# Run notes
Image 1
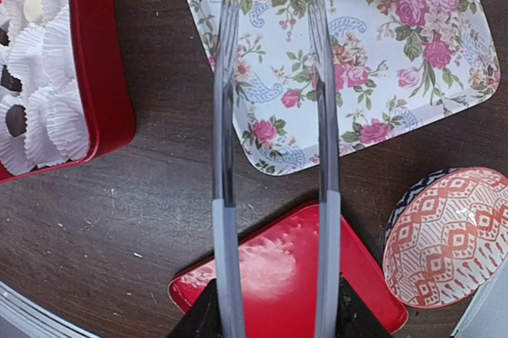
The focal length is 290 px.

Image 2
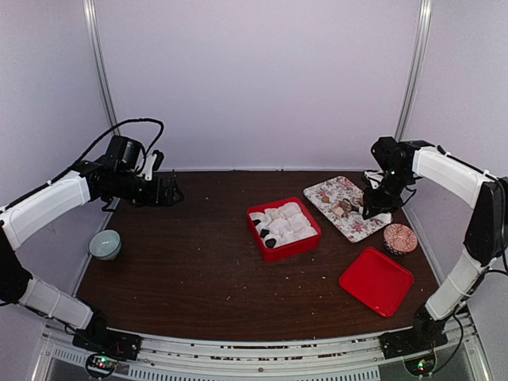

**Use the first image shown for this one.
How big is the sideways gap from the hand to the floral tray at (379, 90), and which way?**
Right 7.6 cm.

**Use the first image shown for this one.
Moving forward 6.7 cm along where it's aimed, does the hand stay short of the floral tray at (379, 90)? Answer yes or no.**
Yes.

